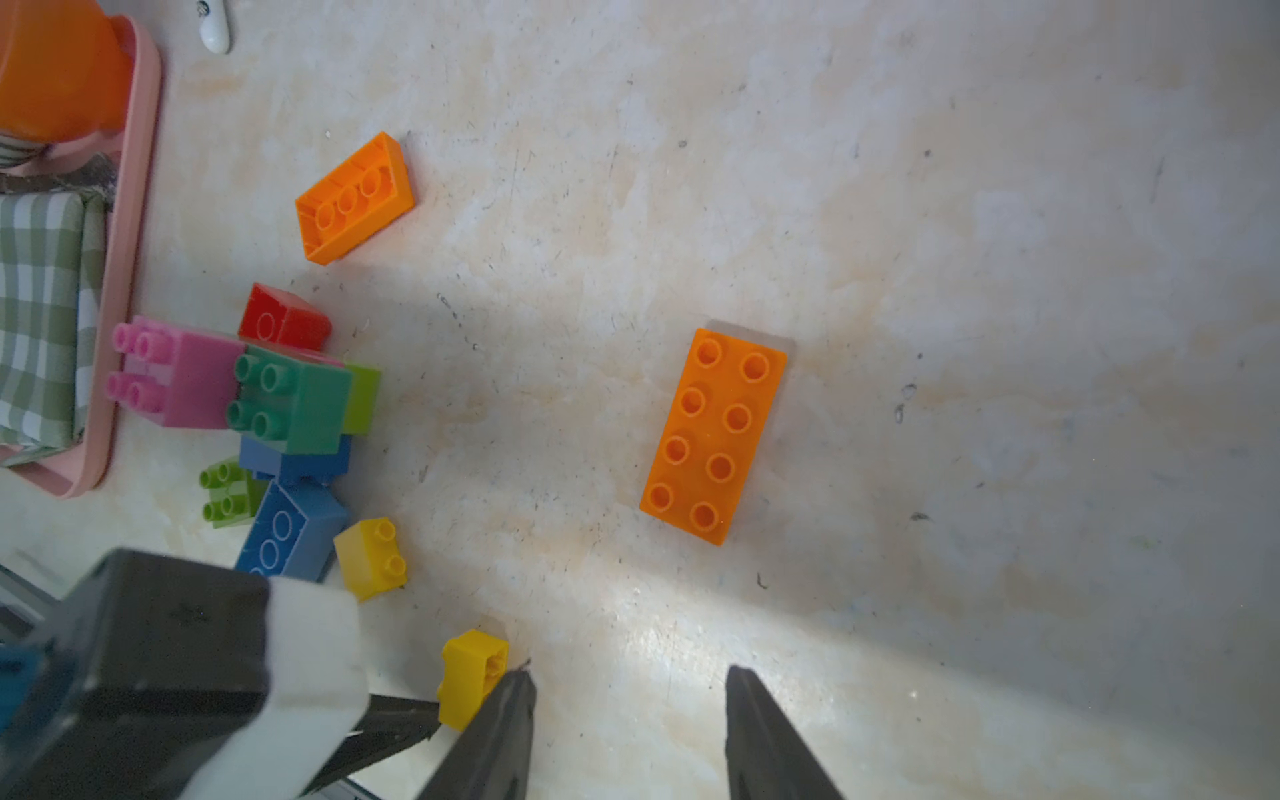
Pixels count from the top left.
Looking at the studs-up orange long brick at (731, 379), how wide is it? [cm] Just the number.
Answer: 3.0
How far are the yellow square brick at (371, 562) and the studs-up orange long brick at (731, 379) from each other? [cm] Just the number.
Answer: 16.9
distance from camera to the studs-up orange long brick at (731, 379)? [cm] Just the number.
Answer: 14.7
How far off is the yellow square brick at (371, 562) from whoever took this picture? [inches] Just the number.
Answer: 7.7
